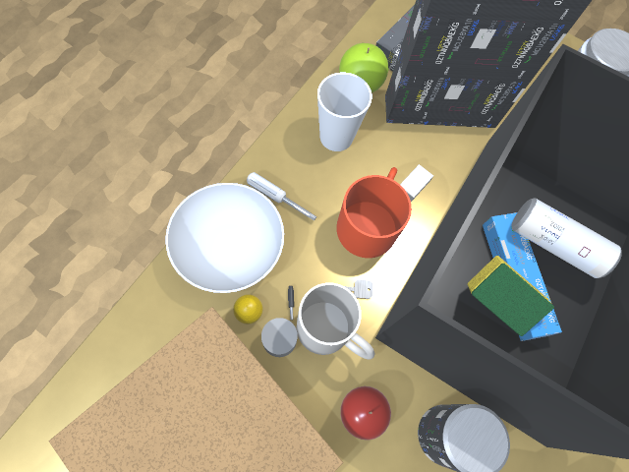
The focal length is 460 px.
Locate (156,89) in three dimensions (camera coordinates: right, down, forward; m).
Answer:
(-0.551, -0.510, 1.622)

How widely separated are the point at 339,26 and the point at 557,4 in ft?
4.452

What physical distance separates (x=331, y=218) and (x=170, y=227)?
0.233 metres

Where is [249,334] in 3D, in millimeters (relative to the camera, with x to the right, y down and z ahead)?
(-89, 135, 634)

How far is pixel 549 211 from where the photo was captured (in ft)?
2.053

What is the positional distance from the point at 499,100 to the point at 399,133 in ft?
0.516

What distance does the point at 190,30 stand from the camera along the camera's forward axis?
1720 millimetres

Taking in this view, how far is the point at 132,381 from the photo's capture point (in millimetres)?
531

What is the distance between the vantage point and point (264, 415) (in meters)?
0.527

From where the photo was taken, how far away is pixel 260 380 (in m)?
0.540

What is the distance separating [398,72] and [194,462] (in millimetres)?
582

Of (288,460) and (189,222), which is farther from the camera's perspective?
(189,222)

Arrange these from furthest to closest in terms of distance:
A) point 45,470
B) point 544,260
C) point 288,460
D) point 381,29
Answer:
point 381,29, point 544,260, point 45,470, point 288,460

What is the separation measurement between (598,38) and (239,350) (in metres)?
0.679

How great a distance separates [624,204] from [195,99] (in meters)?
1.343

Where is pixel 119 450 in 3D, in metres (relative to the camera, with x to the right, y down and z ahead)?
(-0.212, 0.234, 0.505)

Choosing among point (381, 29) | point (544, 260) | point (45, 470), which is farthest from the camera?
point (381, 29)

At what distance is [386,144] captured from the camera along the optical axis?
752mm

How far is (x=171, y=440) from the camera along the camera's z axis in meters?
0.512

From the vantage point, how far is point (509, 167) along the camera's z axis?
29.43 inches

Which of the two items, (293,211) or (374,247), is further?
(293,211)

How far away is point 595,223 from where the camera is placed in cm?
72.2
